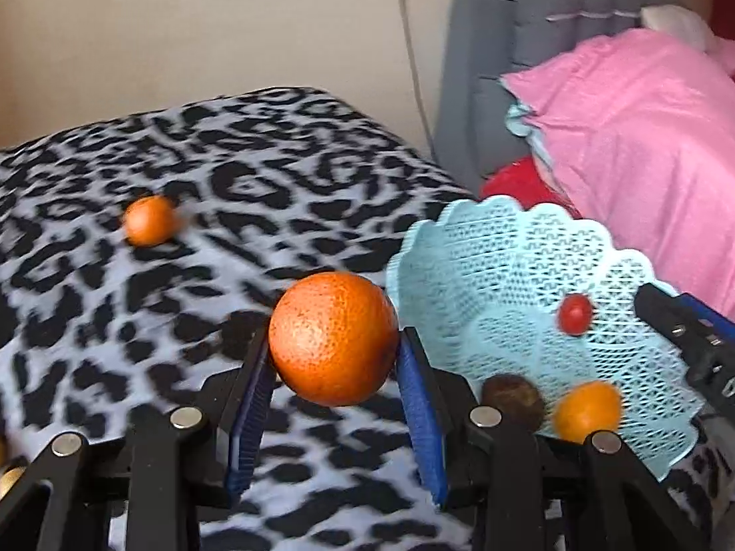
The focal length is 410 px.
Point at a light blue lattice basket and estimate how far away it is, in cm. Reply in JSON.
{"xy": [482, 277], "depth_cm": 28.0}
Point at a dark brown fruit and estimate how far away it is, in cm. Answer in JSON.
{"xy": [512, 394], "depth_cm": 19.3}
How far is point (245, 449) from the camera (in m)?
0.075
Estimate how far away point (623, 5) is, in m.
1.132
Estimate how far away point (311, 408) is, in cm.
20.9
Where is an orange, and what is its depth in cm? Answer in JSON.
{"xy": [334, 331], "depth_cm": 10.2}
